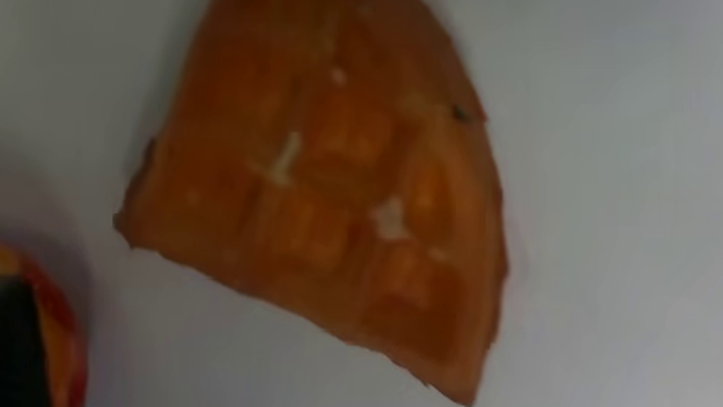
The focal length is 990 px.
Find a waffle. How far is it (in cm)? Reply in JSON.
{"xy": [319, 176], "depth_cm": 18.2}
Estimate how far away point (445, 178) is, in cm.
18.4
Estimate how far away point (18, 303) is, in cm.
11.0
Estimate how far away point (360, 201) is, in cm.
18.2
